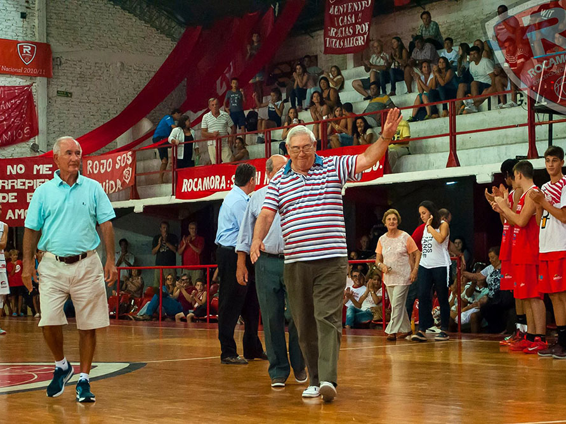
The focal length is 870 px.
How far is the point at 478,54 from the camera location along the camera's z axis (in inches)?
645

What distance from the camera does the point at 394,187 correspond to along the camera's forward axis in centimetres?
1583

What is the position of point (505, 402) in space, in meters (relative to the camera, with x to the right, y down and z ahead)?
(1.39, 1.19, 5.44)

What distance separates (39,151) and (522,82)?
13681mm

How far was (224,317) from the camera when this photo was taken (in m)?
8.14

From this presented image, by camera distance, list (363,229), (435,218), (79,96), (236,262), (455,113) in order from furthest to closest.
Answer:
(79,96)
(363,229)
(455,113)
(435,218)
(236,262)

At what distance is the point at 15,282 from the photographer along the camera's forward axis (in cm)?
1927

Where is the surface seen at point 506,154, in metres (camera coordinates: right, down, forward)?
(3.42, -0.88, 13.37)

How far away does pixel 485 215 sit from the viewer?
1542 centimetres

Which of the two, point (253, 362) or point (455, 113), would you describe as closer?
point (253, 362)

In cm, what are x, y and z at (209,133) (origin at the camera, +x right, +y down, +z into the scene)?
(-162, -172, 1902)

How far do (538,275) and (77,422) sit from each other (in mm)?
5272

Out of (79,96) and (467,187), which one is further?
(79,96)

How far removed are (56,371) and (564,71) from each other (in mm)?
8340

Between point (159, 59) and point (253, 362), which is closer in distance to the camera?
point (253, 362)

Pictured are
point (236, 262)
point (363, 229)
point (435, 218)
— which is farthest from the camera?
point (363, 229)

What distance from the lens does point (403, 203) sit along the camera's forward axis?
1677 cm

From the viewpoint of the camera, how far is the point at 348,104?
55.9ft

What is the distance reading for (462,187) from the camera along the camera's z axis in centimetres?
1615

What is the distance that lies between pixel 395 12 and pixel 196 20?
533cm

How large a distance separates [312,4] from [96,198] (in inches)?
640

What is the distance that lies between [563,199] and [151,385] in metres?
4.19

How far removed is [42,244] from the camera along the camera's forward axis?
596 cm
